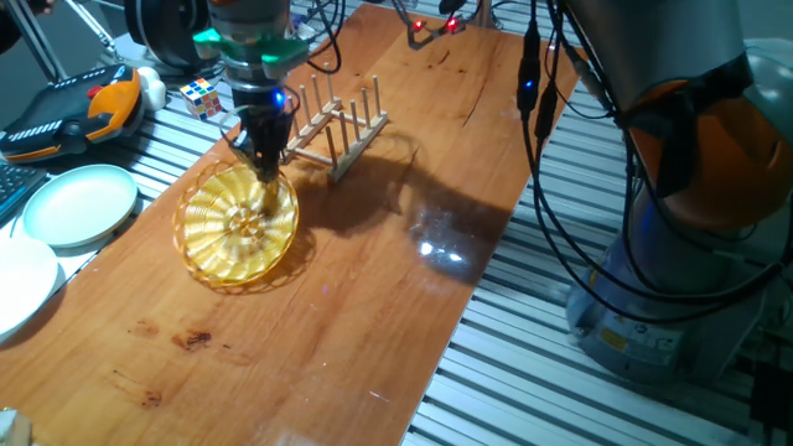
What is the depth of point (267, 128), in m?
0.858
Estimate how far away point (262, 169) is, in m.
0.904
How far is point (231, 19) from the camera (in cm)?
71.9
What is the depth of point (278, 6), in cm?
73.1
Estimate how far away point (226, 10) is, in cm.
71.2
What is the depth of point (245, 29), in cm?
72.8
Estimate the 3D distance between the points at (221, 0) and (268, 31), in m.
0.068
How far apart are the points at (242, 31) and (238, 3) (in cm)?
3.8
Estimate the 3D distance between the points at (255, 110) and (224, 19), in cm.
13.8
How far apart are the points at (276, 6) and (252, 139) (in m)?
0.205
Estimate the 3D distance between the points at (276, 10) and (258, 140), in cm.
20.5
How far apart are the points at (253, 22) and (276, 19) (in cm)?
3.3
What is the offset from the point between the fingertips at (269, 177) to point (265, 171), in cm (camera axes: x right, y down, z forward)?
0.0, -0.8, -2.7
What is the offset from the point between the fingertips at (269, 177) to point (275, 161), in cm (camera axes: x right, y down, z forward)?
1.4, -2.5, -1.8
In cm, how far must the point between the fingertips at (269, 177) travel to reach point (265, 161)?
5.0
